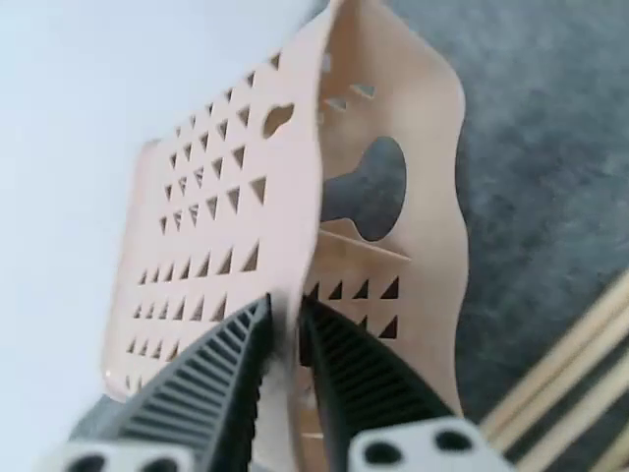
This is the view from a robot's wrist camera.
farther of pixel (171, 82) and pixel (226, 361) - pixel (171, 82)
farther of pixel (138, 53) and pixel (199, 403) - pixel (138, 53)
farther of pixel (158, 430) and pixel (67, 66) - pixel (67, 66)
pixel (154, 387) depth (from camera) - 91 millimeters
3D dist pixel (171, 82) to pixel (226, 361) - 271 millimeters
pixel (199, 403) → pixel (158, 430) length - 9 millimeters
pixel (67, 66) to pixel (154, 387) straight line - 262 millimeters
